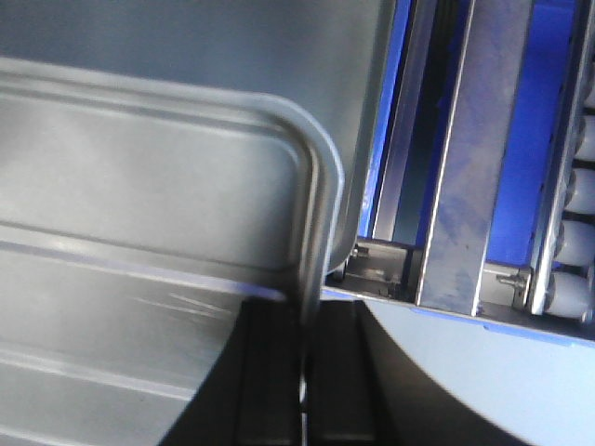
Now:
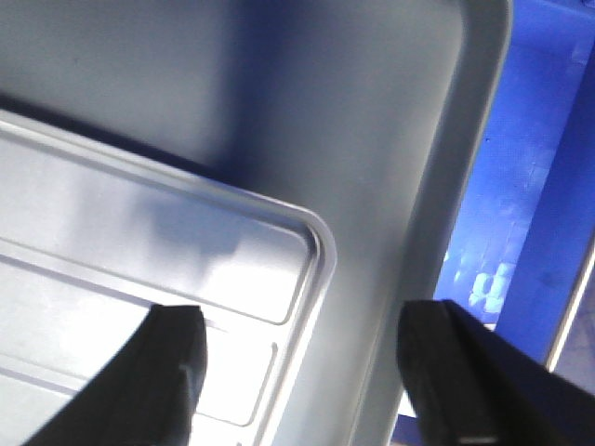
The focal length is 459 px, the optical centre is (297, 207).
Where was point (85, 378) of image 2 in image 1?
[209, 160]
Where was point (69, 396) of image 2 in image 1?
[201, 171]
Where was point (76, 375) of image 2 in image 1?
[205, 159]
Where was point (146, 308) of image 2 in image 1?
[238, 121]
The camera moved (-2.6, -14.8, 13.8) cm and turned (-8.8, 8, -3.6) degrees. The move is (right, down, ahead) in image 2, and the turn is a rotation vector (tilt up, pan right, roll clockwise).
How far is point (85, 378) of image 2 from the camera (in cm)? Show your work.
Same point in image 1: (209, 160)
Lens distortion: small
Corrected for the turn = (209, 160) rotated by (8.8, -8, 3.6) degrees = (142, 76)
Shift in y = 76 - 378 = -302 px
Pixels from centre = 76 - 207 = -131 px
Depth = (focal length × move down - pixels from centre × move ahead) / shift = (459 × (-14.8) - (-131) × 13.8) / (-302) = (-6793.2 - (-1807.8)) / (-302) = -4985.4 / (-302) = 16.5 cm
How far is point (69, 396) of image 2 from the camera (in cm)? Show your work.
Same point in image 1: (201, 171)
Lens distortion: small
Corrected for the turn = (201, 171) rotated by (8.8, -8, 3.6) degrees = (133, 87)
Shift in y = 87 - 396 = -309 px
Pixels from centre = 87 - 207 = -120 px
Depth = (focal length × move down - pixels from centre × move ahead) / shift = (459 × (-14.8) - (-120) × 13.8) / (-309) = (-6793.2 - (-1656)) / (-309) = -5137.2 / (-309) = 16.6 cm
